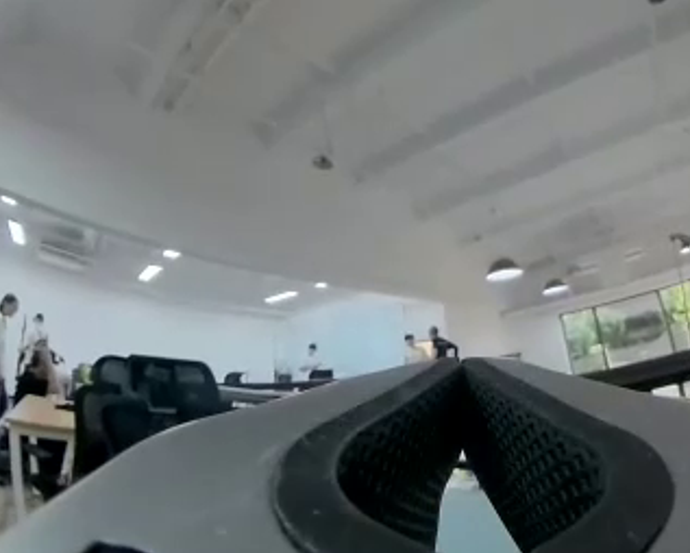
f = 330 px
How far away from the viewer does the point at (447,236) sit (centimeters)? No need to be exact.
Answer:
The camera sees the point at (447,236) at a depth of 369 cm.
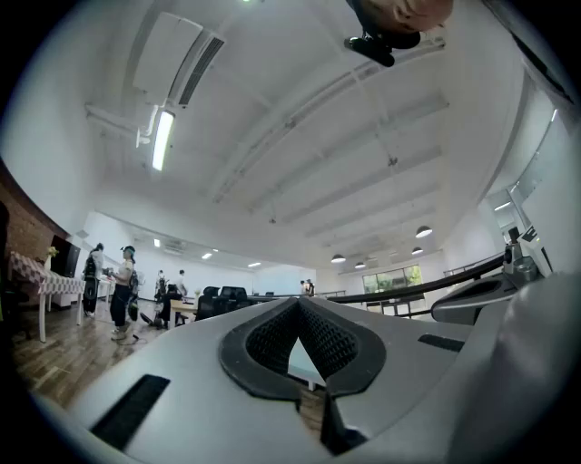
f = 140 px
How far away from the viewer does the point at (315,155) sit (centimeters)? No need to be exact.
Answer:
The camera sees the point at (315,155) at a depth of 202 cm.
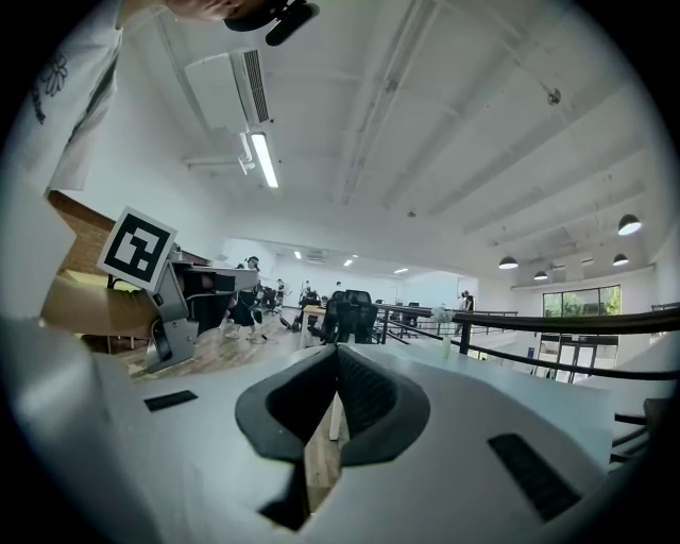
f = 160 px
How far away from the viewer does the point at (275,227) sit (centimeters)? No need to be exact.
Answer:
The camera sees the point at (275,227) at a depth of 274 cm.
